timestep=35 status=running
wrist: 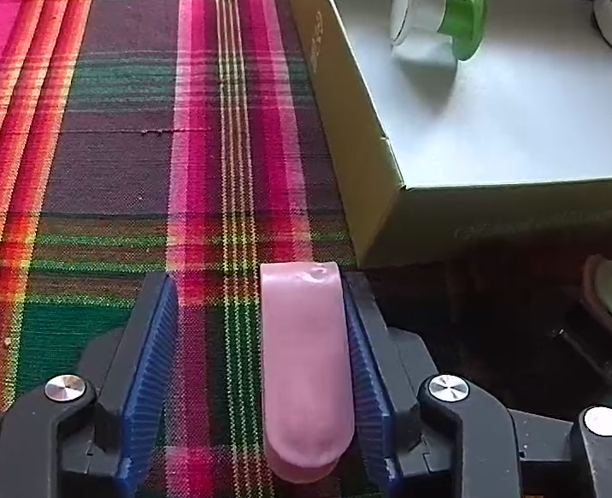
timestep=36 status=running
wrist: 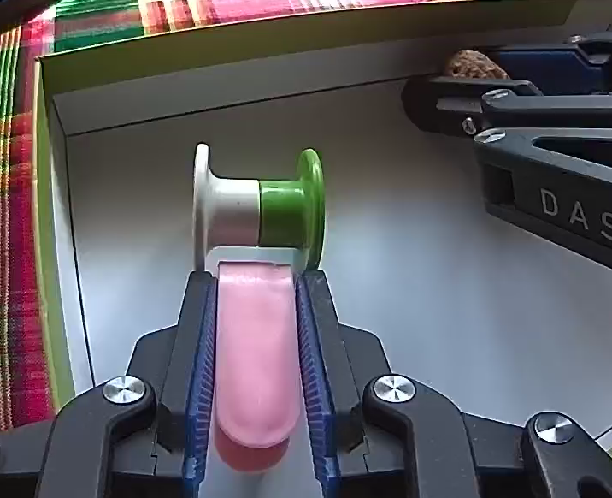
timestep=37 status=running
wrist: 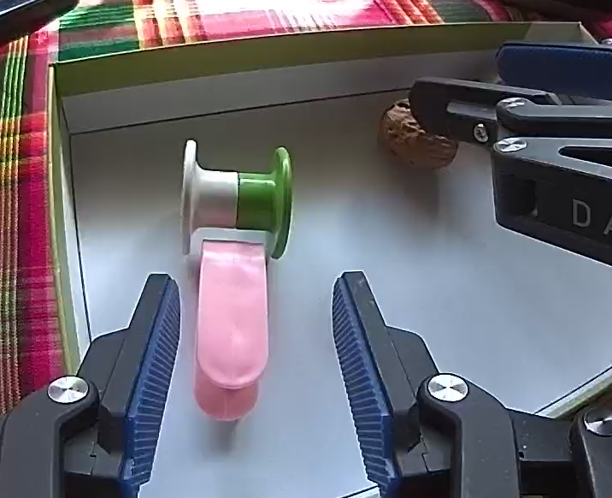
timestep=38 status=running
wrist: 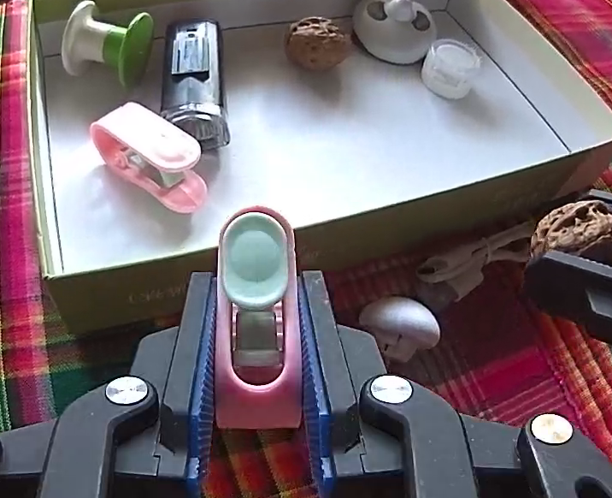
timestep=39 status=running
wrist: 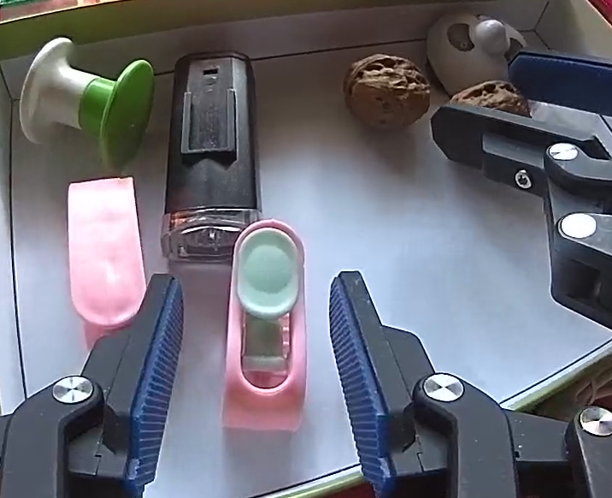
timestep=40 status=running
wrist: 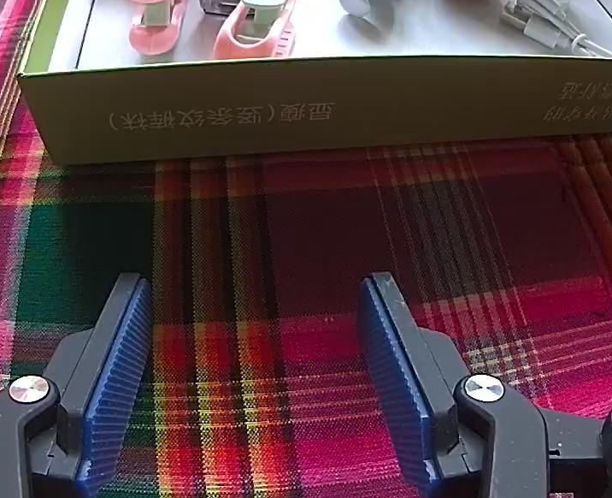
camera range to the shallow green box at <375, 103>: 135 mm
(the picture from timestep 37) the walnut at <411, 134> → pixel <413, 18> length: 108 mm
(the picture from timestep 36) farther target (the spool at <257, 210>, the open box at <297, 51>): the open box
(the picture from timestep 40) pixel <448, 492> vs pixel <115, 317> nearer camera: pixel <448, 492>
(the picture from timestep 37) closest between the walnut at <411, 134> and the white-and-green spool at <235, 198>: the white-and-green spool
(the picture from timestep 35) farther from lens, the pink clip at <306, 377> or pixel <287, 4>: pixel <287, 4>
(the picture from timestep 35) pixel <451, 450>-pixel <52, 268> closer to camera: pixel <451, 450>
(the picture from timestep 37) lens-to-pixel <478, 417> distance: 78 mm
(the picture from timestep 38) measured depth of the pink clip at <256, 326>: 109 mm
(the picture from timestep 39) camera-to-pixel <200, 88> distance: 149 mm
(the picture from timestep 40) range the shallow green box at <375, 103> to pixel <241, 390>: 80 mm
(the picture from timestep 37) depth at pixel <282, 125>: 194 mm
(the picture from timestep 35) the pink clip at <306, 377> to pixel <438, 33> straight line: 138 mm
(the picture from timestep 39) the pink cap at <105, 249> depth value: 116 mm
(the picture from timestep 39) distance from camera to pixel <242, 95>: 152 mm
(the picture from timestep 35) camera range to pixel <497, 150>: 169 mm
